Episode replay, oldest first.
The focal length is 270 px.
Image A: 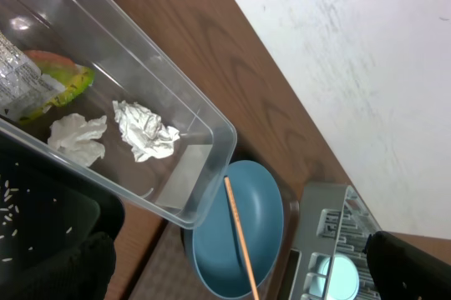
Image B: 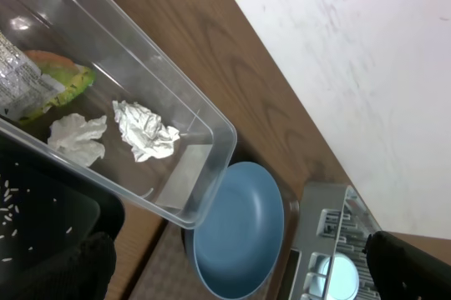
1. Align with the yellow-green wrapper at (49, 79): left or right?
Left.
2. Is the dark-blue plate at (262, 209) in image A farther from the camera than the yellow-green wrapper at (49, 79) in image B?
Yes.
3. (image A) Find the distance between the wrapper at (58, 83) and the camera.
0.250 m.
